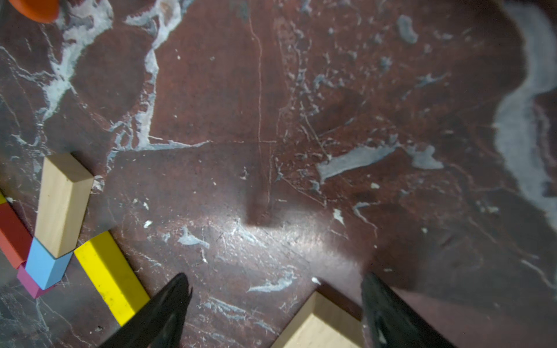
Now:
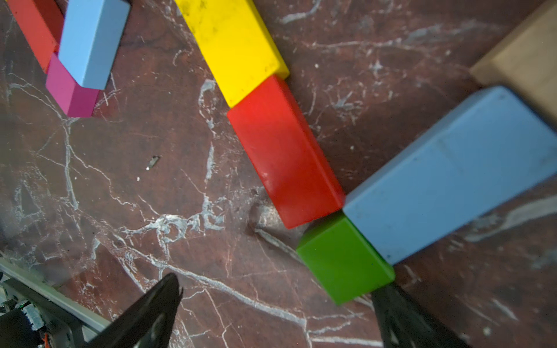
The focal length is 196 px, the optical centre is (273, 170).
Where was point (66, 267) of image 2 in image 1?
out of view
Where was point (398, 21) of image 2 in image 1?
[207, 326]
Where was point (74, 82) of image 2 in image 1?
[38, 287]
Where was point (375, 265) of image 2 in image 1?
out of view
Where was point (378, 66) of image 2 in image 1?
[203, 339]
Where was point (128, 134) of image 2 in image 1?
[80, 308]
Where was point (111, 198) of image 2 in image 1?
[72, 335]
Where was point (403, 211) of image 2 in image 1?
out of view
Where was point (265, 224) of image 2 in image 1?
out of view
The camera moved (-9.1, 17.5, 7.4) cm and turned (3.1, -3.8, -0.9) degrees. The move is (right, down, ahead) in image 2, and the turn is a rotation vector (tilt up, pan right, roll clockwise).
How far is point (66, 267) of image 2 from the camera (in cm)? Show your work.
Match in image 1: out of view, so can't triangulate
Depth ≈ 23.3 cm
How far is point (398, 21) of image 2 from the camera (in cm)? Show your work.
Match in image 1: (207, 326)
Lens distortion: small, but non-square pixels can throw off triangulation
Depth ≈ 7.5 cm
